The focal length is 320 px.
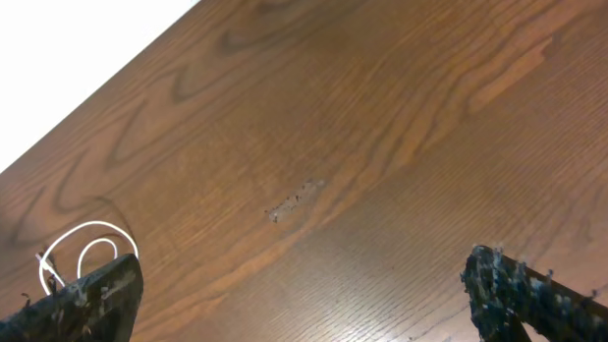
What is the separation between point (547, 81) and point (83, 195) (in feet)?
2.027

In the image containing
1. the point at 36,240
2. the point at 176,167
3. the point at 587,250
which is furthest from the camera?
the point at 36,240

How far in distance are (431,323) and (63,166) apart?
54.3cm

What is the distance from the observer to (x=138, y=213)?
1.427ft

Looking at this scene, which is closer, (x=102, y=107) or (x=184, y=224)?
(x=184, y=224)

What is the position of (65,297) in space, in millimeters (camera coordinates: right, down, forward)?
(-51, 27, 67)

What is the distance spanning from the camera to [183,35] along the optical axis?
44.6cm

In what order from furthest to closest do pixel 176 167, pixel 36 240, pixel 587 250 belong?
pixel 36 240 → pixel 176 167 → pixel 587 250

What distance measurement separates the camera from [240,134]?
0.420 metres

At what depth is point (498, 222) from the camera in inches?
14.15

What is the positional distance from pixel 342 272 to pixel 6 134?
49.2 cm

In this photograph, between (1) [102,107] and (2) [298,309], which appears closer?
(2) [298,309]

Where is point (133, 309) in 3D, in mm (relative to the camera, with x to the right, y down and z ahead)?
(-48, 39, 88)

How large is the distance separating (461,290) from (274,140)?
0.281 metres

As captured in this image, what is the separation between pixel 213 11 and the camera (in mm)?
441

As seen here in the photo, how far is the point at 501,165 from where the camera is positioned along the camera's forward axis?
0.364 meters

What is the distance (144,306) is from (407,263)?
34.6cm

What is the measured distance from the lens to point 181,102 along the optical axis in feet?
1.438

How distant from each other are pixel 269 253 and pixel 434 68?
303mm

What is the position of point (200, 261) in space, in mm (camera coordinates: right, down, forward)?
(-135, 119, 414)

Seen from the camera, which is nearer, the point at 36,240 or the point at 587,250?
the point at 587,250

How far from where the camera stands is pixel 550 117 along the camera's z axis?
1.179 feet

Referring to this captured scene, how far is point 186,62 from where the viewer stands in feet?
1.451
